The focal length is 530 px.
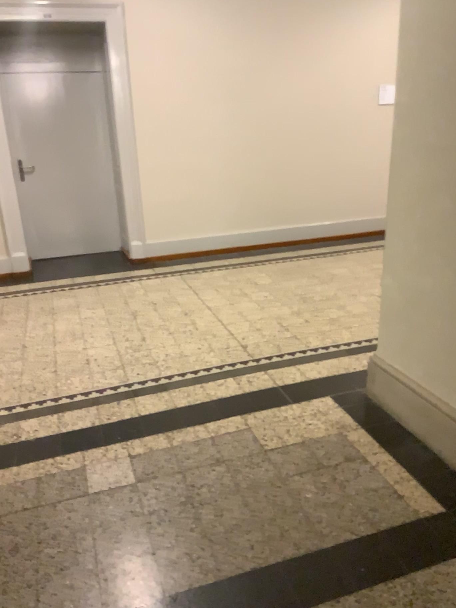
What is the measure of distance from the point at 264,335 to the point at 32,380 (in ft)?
5.07

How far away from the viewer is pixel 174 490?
222 centimetres

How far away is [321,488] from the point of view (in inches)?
86.5

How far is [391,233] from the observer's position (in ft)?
8.35

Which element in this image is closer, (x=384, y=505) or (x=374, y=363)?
(x=384, y=505)

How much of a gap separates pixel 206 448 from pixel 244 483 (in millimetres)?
309

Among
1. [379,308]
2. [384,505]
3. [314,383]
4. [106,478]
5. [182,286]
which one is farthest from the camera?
[182,286]

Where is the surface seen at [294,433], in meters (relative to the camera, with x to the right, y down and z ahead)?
(0.32, 0.63, 2.58)

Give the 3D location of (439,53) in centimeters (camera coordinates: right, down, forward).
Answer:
(84, -99, 206)

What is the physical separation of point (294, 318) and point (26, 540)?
2.48 metres

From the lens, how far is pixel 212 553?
1.90 m

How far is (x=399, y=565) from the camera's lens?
1.82 m

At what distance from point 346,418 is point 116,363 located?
1.50 m

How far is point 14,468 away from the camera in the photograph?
2.39m

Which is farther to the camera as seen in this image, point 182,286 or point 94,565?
point 182,286

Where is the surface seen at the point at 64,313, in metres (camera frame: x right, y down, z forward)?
(-1.33, 0.08, 4.29)

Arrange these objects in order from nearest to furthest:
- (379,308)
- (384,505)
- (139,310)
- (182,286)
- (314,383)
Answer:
(384,505)
(379,308)
(314,383)
(139,310)
(182,286)

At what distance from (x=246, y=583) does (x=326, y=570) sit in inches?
10.9

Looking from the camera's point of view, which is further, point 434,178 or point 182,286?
point 182,286

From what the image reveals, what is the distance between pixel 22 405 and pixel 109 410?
0.51m

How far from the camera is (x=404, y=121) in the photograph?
2.30 metres

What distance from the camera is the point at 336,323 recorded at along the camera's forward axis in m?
3.87

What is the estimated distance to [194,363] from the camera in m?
3.32
